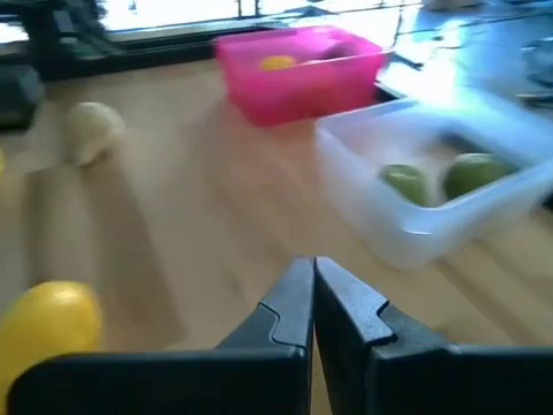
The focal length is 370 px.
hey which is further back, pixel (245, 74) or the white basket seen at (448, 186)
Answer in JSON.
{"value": "pixel (245, 74)"}
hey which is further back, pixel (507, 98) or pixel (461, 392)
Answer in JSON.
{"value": "pixel (507, 98)"}
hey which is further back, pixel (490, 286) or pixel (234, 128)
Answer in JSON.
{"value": "pixel (234, 128)"}
